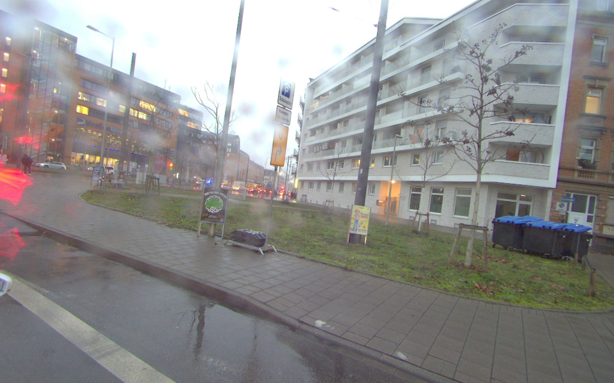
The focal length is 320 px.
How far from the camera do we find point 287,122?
23.5 ft

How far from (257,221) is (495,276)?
908cm

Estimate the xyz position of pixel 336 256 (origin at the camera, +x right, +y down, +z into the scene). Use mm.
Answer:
(693, 1339, 7733)

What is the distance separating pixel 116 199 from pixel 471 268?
14810 mm

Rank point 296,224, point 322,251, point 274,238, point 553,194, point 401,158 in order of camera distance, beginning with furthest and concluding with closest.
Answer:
1. point 401,158
2. point 553,194
3. point 296,224
4. point 274,238
5. point 322,251

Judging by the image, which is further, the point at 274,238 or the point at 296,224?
the point at 296,224

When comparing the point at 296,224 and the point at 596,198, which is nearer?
the point at 296,224

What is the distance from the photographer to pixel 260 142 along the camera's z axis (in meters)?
7.00

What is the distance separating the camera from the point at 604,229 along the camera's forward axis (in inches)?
892

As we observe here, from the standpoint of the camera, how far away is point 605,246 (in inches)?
888

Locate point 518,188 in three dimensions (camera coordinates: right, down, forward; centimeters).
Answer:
(1610, -84, 2413)

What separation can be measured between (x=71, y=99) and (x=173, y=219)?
87.5m

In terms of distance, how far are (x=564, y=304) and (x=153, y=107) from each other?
17870 mm

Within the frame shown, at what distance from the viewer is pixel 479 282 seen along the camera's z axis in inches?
256

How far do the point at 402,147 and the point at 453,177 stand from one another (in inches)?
274

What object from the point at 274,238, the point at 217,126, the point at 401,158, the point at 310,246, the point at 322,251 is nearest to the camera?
the point at 322,251

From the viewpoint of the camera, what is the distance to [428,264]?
819 cm

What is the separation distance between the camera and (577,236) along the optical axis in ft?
41.4

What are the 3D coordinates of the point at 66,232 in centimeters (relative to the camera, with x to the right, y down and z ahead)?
(-540, 70, 705)

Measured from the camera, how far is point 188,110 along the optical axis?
17.4 meters

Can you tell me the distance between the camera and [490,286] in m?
6.48

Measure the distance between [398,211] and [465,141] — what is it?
2687 centimetres

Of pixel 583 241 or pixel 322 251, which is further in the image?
pixel 583 241
